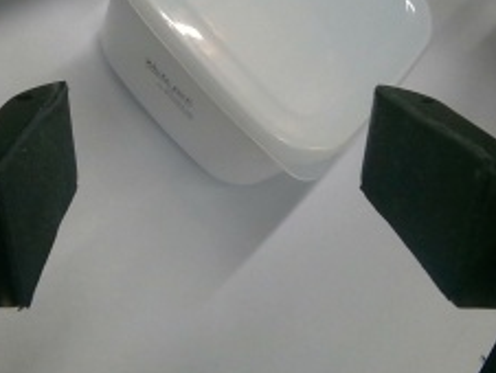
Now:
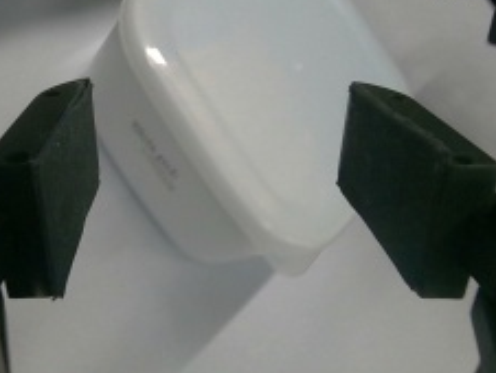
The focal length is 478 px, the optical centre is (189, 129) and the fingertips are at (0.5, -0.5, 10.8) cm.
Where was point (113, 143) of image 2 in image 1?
[128, 78]
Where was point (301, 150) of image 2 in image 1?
[314, 63]
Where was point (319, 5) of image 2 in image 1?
out of view
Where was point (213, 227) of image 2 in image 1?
[235, 146]
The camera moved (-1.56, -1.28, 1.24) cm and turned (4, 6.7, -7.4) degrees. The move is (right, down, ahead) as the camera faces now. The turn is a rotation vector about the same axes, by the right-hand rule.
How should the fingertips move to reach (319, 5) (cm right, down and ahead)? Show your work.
Match in image 1: out of view, so can't triangulate
Depth by eye ≈ 20.9 cm
Right of the camera = (x - centre x) · depth / focal length = (319 - 189) · 20.9 / 478 = 5.7 cm
Down from the camera = (y - centre y) · depth / focal length = (5 - 129) · 20.9 / 478 = -5.4 cm
From the fingertips = (right, down, depth) - fingertips = (5.7, -5.4, 20.9) - (0.5, -0.5, 10.8) = (5.2, -4.9, 10.1) cm
If I closed now, would that point be between the fingertips? no
